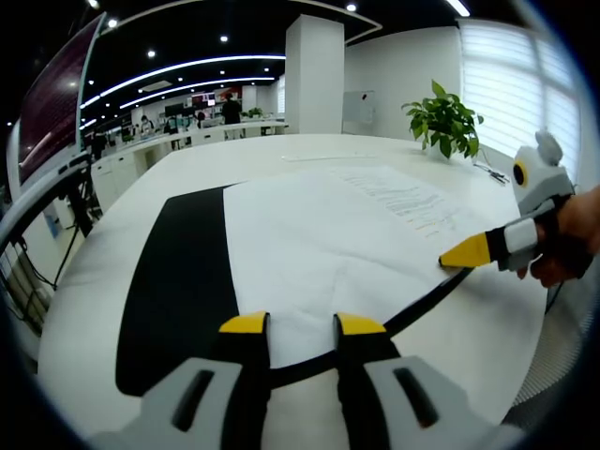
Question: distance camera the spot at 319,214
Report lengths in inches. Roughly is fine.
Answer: 9

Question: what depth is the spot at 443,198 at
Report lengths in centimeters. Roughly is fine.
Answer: 28

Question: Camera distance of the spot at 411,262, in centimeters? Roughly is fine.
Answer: 15

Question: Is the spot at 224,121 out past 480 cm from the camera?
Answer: no

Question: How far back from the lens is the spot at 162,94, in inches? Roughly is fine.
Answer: 173

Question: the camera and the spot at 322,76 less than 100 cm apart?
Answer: no

